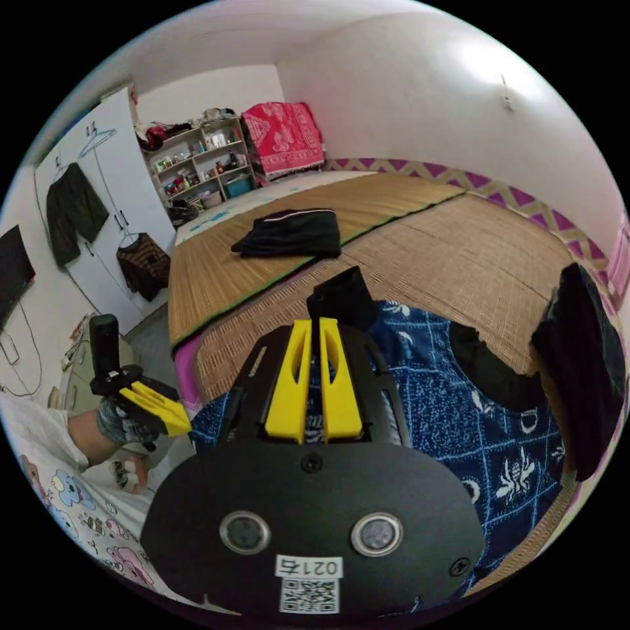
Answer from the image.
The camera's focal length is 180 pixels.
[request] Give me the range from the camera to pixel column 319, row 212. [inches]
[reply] Looks like 23.4 in.
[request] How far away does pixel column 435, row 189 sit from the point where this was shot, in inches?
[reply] Roughly 36.6 in.
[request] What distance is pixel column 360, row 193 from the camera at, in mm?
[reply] 924 mm or so.
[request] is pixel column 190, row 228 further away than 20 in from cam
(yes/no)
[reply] Yes
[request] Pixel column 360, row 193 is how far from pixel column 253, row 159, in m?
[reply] Around 1.830 m, point to point.
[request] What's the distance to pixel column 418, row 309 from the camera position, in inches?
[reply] I'd estimate 12.3 in.
